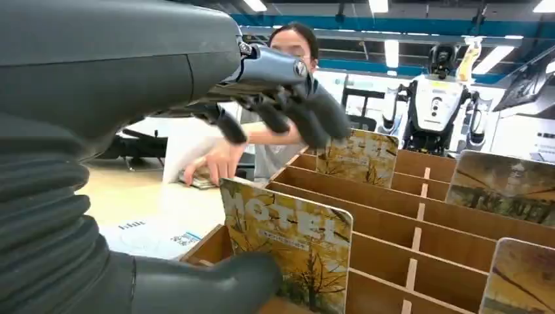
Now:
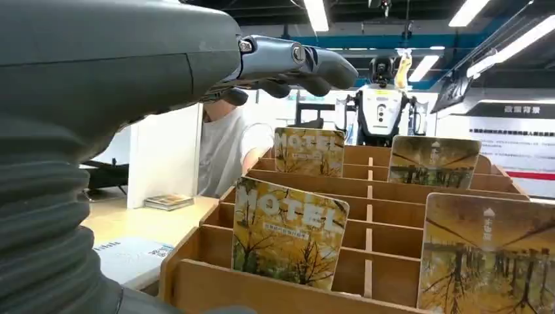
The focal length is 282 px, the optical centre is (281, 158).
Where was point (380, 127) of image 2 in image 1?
[432, 122]
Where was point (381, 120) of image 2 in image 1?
[434, 114]
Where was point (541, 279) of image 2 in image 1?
out of view
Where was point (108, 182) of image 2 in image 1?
[149, 153]
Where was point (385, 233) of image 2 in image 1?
[434, 269]
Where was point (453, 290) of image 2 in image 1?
out of view
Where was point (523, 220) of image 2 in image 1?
out of view
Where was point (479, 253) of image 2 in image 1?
out of view
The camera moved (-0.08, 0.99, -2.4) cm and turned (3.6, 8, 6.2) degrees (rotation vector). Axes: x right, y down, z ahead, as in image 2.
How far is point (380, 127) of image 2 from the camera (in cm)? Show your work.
Same point in image 1: (432, 122)
Lens distortion: small
With the camera's turn undone = (432, 122) rotated by (-3.6, -8, -6.2) degrees = (380, 129)
Shift in y = 129 - 127 = 2 px, too small to triangulate
Depth ≈ 139.6 cm
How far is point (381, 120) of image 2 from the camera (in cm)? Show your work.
Same point in image 1: (434, 114)
Lens distortion: small
With the camera's turn undone = (434, 114) rotated by (-3.6, -8, -6.2) degrees = (381, 121)
Shift in y = 121 - 120 = 1 px, too small to triangulate
Depth ≈ 139.9 cm
